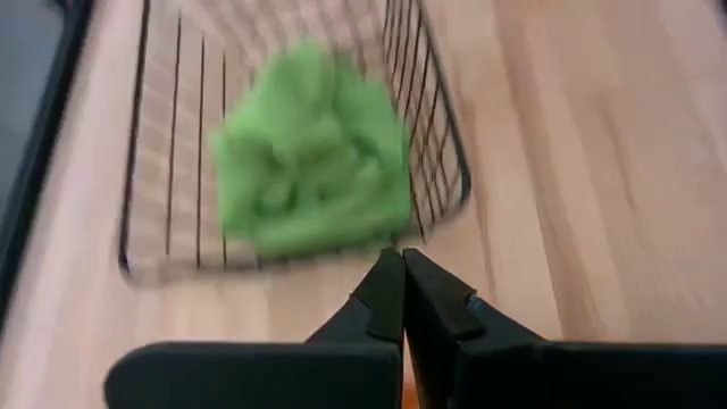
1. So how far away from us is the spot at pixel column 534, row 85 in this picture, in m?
0.335
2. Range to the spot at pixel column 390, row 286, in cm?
7.9
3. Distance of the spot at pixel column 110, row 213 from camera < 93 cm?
Yes.
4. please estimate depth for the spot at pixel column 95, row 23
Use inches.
19.6
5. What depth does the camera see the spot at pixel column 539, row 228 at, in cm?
29.5
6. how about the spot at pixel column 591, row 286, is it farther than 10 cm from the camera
Yes.
